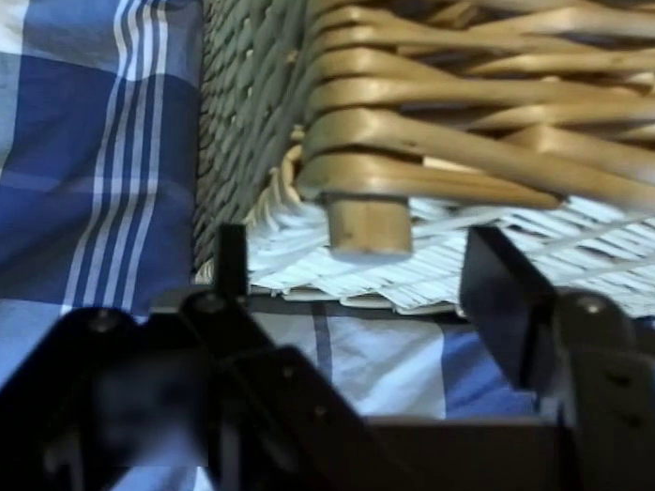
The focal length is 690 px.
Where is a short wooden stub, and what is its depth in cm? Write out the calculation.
Location: (370, 227)
Edge pixels: (329, 230), (410, 230)
Size in the image = 410 - 329 = 81 px
Real size ≈ 1.7 cm
Distance from the camera = focal length · real size / size in the image = 690 · 1.7 / 81 = 14.5 cm
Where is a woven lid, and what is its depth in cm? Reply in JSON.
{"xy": [562, 36], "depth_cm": 15.8}
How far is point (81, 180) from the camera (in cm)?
41.0
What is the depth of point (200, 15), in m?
0.48
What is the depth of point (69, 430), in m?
0.09
